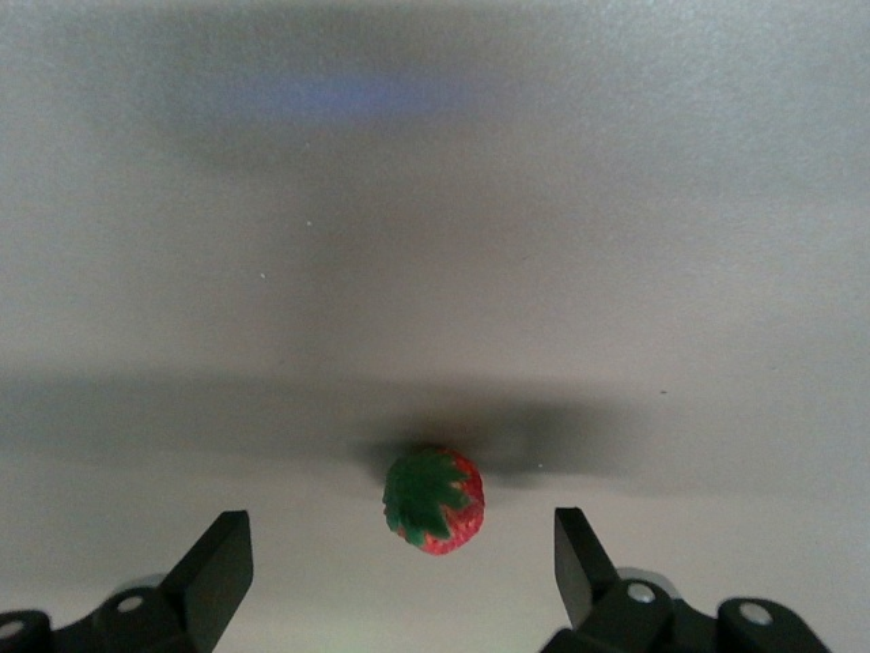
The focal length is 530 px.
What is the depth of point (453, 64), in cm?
11.4
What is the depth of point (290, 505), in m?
0.194
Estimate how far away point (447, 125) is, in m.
0.121
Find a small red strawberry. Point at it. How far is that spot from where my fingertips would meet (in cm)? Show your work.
Where the fingertips would meet: at (403, 520), depth: about 16.4 cm
Small red strawberry: at (432, 493), depth: about 15.9 cm
Forward = object depth - fingertip depth = 15.9 - 16.4 = -0.5 cm
Right of the fingertips: about 0.9 cm
Down from the fingertips: about -1.0 cm
Distance = sqrt(forward^2 + right^2 + down^2) = sqrt((-0.5)^2 + 0.9^2 + (-1.0)^2) = 1.4 cm
